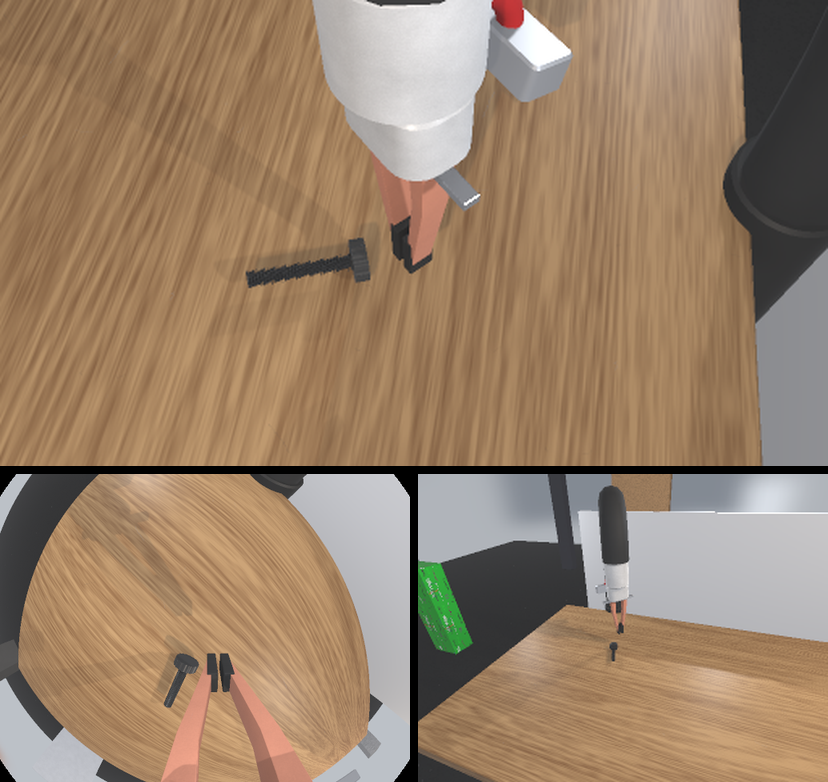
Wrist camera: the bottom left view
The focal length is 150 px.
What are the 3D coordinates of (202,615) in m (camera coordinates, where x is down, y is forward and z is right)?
(-0.015, 0.177, -0.003)

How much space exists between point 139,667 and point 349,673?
1.324ft

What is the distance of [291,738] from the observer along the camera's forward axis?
0.787 feet

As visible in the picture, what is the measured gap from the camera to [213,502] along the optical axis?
0.145 meters

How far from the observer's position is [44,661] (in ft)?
0.622

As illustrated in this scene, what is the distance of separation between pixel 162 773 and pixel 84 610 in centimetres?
44.1

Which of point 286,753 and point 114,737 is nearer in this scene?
point 286,753

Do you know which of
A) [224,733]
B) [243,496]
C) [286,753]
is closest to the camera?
[286,753]

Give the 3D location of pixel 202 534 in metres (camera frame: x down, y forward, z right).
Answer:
(-0.110, 0.155, -0.002)

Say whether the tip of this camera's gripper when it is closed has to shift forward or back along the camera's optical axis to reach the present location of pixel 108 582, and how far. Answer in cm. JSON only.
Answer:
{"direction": "forward", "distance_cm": 2.7}

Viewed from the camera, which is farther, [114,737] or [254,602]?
[114,737]

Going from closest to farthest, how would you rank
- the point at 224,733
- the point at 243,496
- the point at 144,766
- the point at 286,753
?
the point at 286,753 → the point at 243,496 → the point at 224,733 → the point at 144,766

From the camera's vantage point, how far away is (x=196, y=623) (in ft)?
0.586

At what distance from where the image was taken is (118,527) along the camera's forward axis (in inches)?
5.83

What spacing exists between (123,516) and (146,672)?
0.719ft

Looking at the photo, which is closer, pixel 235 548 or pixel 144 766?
pixel 235 548

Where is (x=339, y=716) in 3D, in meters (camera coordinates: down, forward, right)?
(0.236, 0.240, 0.358)

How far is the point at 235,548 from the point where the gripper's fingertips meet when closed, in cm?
12.9

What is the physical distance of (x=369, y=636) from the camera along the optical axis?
0.362m

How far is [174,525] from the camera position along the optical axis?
0.151 m

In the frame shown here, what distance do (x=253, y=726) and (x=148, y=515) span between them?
231 mm

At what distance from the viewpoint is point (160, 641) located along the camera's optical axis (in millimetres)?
183

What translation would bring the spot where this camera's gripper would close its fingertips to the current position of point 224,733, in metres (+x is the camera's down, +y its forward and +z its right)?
(0.156, 0.086, 0.023)

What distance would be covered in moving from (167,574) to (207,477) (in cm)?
15.3

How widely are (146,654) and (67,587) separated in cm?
17.0

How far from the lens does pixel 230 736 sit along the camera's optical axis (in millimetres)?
226

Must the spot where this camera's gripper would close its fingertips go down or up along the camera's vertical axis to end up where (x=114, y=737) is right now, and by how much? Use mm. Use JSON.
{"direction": "down", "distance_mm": 211}
